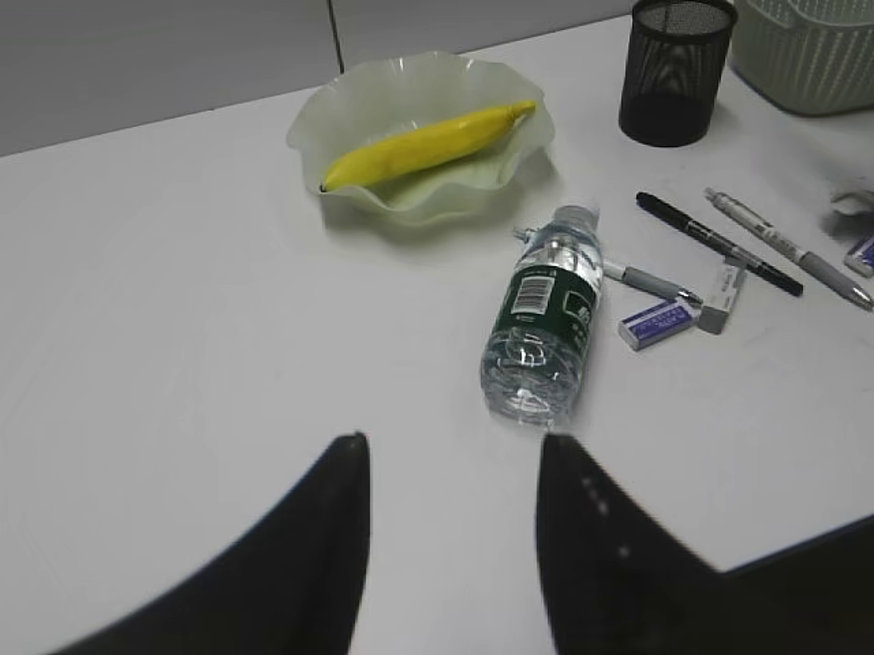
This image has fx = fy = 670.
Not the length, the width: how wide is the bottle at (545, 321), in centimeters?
5.7 cm.
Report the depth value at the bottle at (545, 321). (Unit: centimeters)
38.6 cm.
